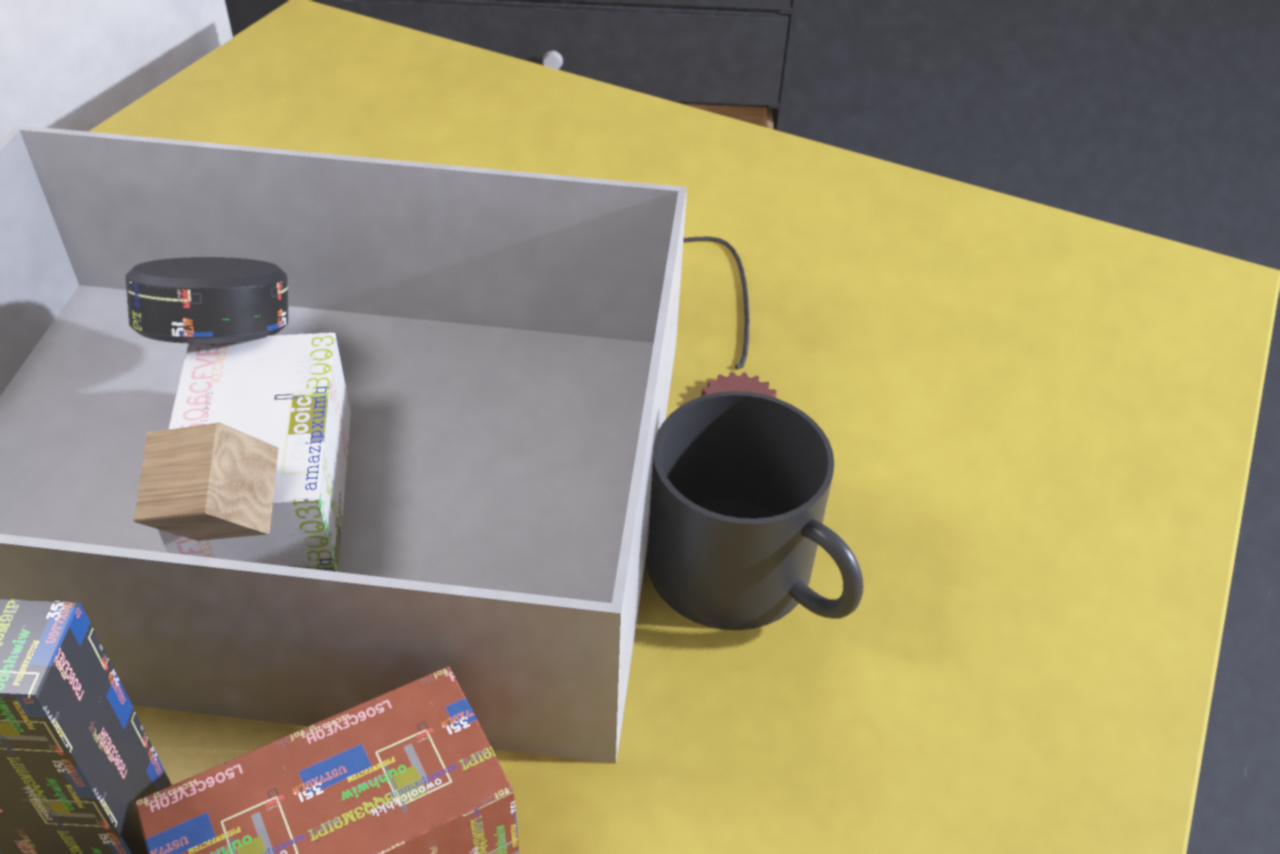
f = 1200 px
The estimated distance from the mug seen at (745, 480) to the cube seen at (207, 482) is 28.2 cm.
Comparing the can seen at (207, 300) and the cube seen at (207, 482), the more distant object is the can.
The direct distance between the can seen at (207, 300) and the point at (100, 341) works out to 16.4 cm.
The mug seen at (745, 480) sits 66.3 cm from the camera.
